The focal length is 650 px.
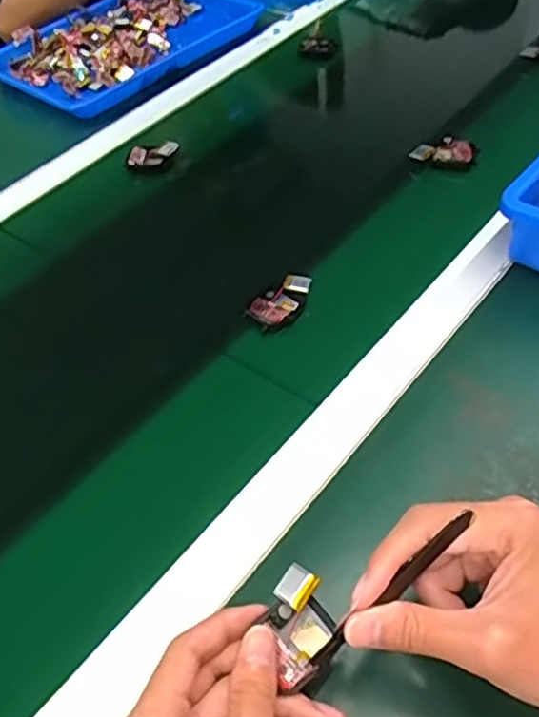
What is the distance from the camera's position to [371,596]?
29.8cm

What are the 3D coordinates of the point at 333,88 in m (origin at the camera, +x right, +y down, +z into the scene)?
(0.244, -1.027, 2.479)

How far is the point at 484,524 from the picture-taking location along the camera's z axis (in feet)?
0.967

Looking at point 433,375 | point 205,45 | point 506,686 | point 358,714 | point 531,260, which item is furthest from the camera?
point 205,45

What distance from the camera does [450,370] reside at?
46.9cm

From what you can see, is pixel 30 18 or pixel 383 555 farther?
pixel 30 18

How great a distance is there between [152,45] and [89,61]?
3.52 inches

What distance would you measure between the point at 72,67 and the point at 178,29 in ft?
0.536

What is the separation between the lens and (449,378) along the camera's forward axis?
466mm

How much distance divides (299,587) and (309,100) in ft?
8.196

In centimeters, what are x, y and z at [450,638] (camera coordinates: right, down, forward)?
(7.9, 12.3, 28.4)

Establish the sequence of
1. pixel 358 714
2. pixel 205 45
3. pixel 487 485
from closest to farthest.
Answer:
1. pixel 358 714
2. pixel 487 485
3. pixel 205 45

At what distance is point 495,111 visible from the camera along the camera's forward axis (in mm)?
771

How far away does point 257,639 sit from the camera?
0.308 metres

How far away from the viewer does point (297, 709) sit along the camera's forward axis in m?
0.312

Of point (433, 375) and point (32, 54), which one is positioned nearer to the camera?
point (433, 375)

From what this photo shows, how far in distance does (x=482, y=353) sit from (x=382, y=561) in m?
0.234

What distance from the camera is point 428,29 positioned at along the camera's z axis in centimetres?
134.1

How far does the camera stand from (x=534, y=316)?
20.16 inches

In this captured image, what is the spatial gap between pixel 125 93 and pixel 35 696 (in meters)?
0.646

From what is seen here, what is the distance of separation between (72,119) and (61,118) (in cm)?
1.6

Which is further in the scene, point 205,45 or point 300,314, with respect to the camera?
point 205,45

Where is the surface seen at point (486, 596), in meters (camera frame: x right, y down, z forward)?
(0.098, 0.108, 0.294)
